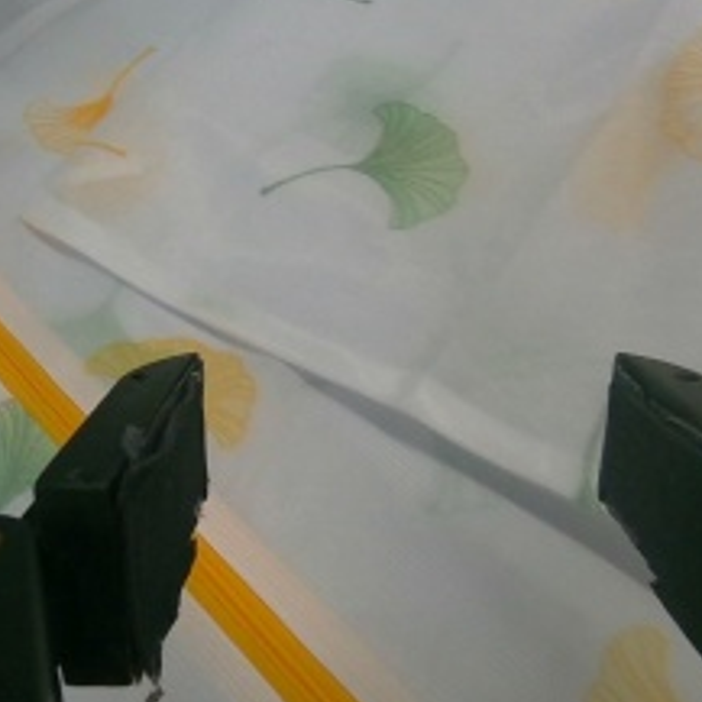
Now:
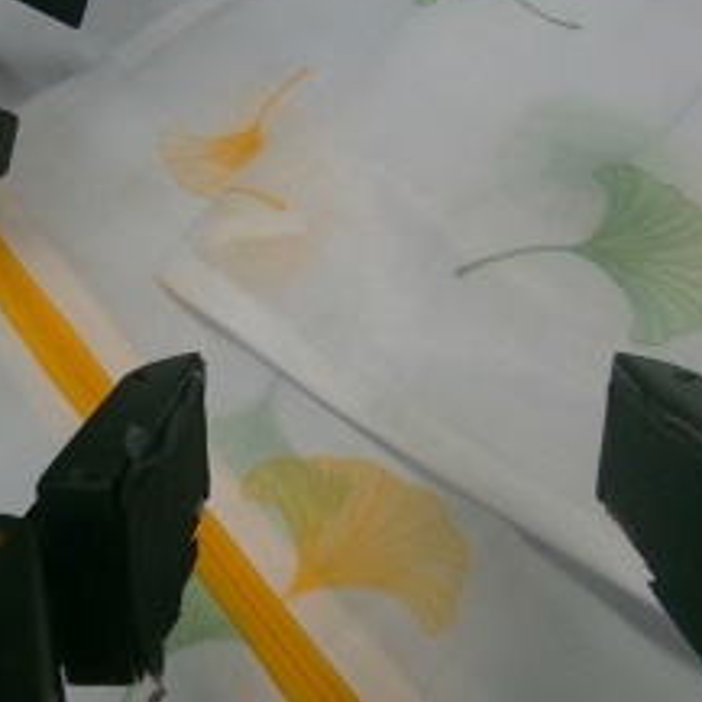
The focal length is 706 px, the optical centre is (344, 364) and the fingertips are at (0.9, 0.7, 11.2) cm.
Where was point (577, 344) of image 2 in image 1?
[353, 235]
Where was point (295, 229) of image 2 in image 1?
[136, 170]
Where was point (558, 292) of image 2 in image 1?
[339, 199]
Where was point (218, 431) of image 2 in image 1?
[70, 330]
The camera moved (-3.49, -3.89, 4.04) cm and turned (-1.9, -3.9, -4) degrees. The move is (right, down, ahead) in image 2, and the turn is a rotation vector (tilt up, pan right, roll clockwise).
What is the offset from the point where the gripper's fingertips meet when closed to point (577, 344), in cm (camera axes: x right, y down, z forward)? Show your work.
In image 1: (353, 235)
Lens distortion: small
With the camera's turn undone = (353, 235) rotated by (1.9, 3.9, 4) degrees = (411, 213)
Shift in x = 411 − 577 = -166 px
Pixels from centre = 411 − 344 = 67 px
Depth = (focal length × move right − pixels from centre × move ahead) / shift = (706 × (-3.49) − 67 × 4.04) / (-166) = (-2463.94 − 270.68) / (-166) = -2734.62 / (-166) = 16.5 cm
Right of the camera = (x − centre x) × depth / focal length = (577 − 344) × 16.5 / 706 = 5.4 cm
Down from the camera = (y − centre y) × depth / focal length = (344 − 364) × 16.5 / 706 = -0.5 cm
Offset = (right, down, depth) − fingertips = (5.4, -0.5, 16.5) − (0.9, 0.7, 11.2) = (4.5, -1.2, 5.3) cm
Between the fingers? no
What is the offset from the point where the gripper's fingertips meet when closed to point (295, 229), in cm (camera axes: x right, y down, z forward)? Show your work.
In image 1: (136, 170)
Lens distortion: small
With the camera's turn undone = (136, 170) rotated by (1.9, 3.9, 4) degrees = (200, 136)
Shift in x = 200 − 295 = -95 px
Pixels from centre = 200 − 344 = -144 px
Depth = (focal length × move right − pixels from centre × move ahead) / shift = (706 × (-3.49) − (-144) × 4.04) / (-95) = (-2463.94 − (-581.76)) / (-95) = -1882.18 / (-95) = 19.8 cm
Right of the camera = (x − centre x) × depth / focal length = (295 − 344) × 19.8 / 706 = -1.4 cm
Down from the camera = (y − centre y) × depth / focal length = (229 − 364) × 19.8 / 706 = -3.8 cm
Offset = (right, down, depth) − fingertips = (-1.4, -3.8, 19.8) − (0.9, 0.7, 11.2) = (-2.3, -4.5, 8.6) cm
Between the fingers? no
